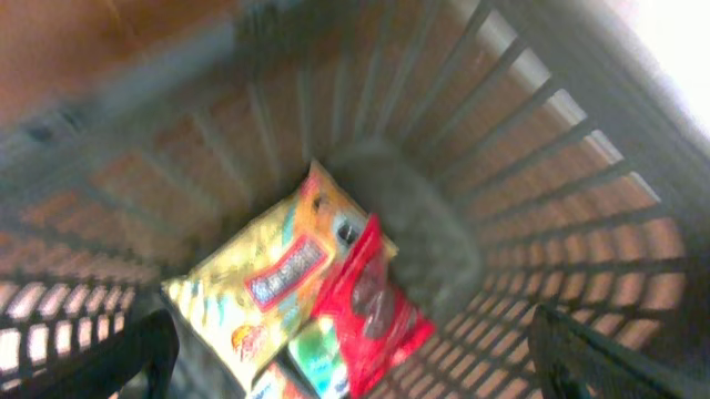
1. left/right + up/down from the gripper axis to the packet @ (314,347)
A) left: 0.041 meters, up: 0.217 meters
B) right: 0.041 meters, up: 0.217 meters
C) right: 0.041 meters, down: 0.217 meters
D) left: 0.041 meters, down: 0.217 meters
D
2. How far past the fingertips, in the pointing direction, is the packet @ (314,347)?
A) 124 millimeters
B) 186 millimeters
B
